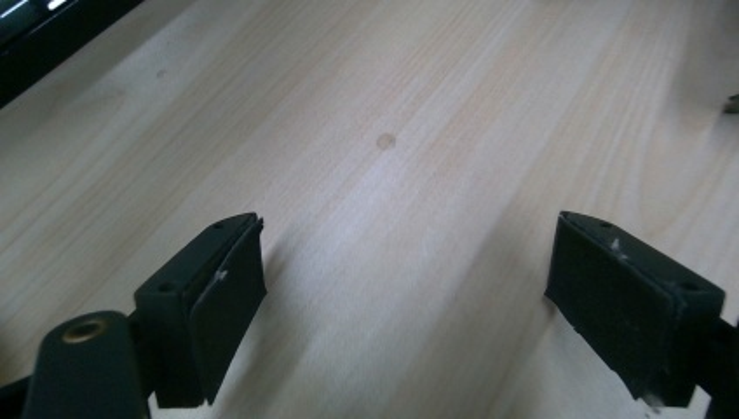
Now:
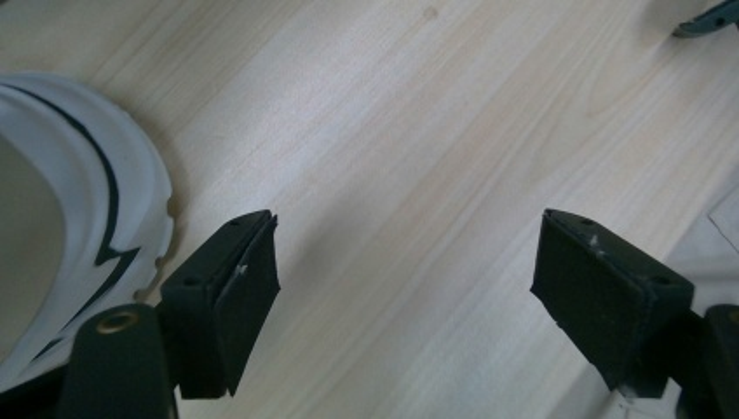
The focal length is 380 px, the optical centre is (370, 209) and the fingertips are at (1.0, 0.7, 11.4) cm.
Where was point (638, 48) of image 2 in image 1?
[686, 134]
